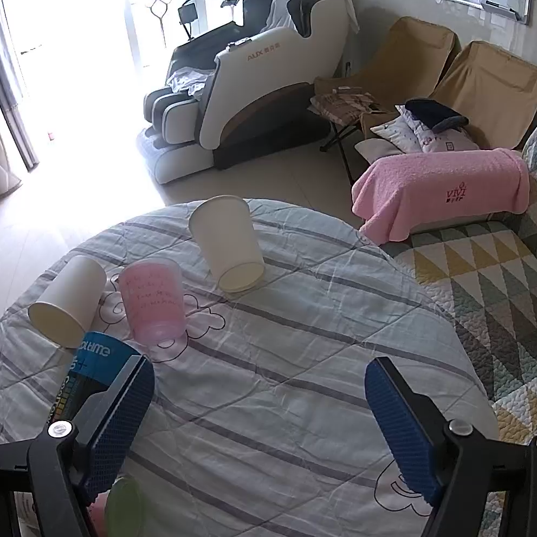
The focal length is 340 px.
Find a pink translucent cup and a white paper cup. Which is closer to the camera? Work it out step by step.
Pink translucent cup: pixel (150, 284), depth ≈ 30.8 cm
White paper cup: pixel (220, 223), depth ≈ 35.6 cm
Compare the depths: 30.8 < 35.6
Closer: pink translucent cup
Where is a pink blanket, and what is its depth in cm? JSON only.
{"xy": [406, 191], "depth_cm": 74.8}
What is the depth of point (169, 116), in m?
1.496
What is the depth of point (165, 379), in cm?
30.0
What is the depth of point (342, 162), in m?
1.821
